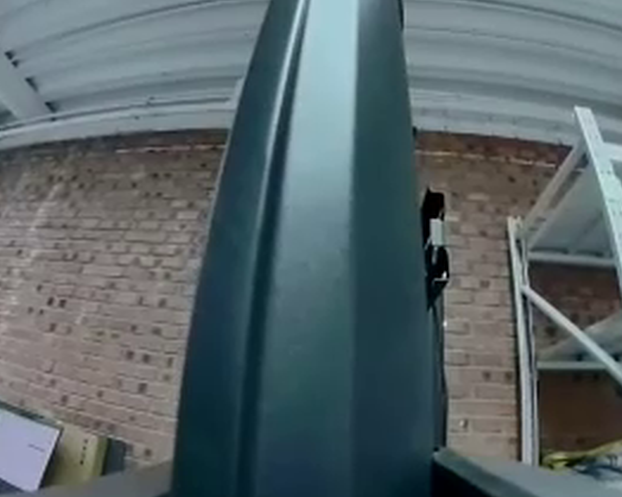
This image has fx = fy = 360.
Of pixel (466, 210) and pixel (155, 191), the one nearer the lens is pixel (466, 210).
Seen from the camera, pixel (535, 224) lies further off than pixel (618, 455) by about 54 cm.
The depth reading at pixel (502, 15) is 138 cm.
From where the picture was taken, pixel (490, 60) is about 160 cm away.
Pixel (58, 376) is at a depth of 135 cm.
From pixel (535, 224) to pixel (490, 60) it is 100 cm.
